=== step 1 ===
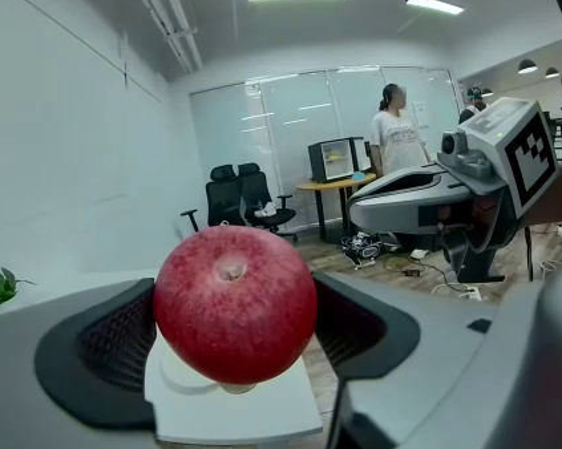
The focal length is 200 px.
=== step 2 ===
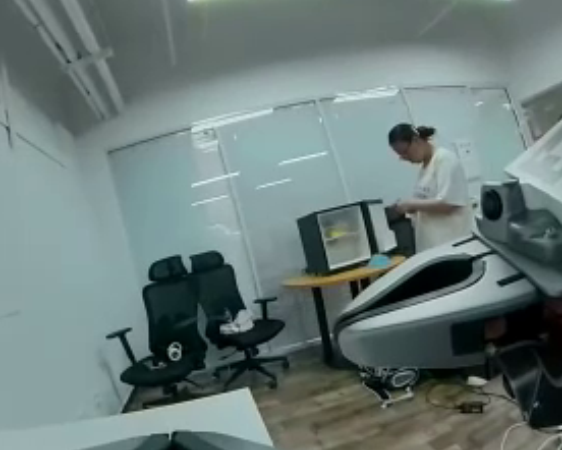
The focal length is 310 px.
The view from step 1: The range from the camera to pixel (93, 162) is 0.78 meters.
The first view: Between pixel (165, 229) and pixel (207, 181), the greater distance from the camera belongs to pixel (207, 181).
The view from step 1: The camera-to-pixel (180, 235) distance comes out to 2.11 meters.
